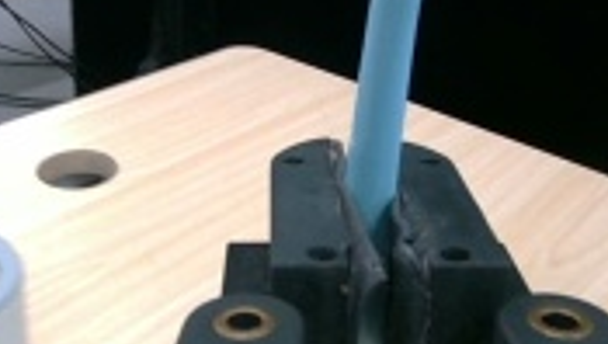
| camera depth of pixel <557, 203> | 48 centimeters. |
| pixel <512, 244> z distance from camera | 44 centimeters. |
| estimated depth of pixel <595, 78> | 98 centimeters. |
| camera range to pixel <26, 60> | 208 centimeters. |
